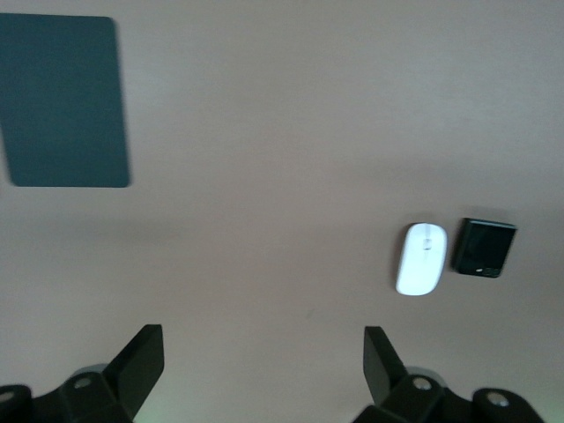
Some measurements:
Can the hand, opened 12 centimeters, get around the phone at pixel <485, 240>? yes
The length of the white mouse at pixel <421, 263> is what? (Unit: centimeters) 10.7 centimeters
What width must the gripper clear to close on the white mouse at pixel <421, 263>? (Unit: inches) 2.4 inches
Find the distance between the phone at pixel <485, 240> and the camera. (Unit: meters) 0.491 meters
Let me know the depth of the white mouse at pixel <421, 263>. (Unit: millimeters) 483 millimeters
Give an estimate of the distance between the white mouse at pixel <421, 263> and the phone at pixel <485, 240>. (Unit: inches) 4.0 inches
